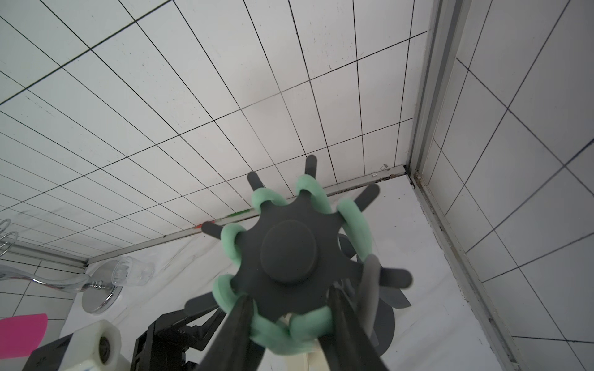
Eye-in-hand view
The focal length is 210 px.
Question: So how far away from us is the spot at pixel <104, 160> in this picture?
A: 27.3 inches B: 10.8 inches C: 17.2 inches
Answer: C

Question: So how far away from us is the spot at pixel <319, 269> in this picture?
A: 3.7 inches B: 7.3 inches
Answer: A

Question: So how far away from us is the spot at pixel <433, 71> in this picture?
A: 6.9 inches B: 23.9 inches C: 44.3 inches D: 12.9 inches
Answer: D

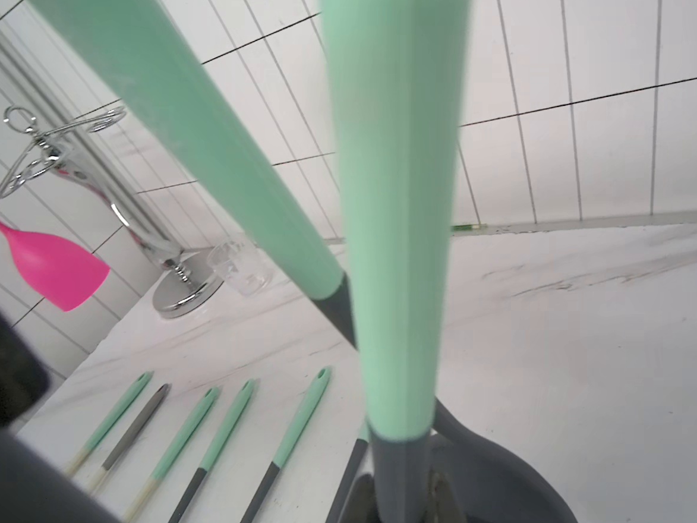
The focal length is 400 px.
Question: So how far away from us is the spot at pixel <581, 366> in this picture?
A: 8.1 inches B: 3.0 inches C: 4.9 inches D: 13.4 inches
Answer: D

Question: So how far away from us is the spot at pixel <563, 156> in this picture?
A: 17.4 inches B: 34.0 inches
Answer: A

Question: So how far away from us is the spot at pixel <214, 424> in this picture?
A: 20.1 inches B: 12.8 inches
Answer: A

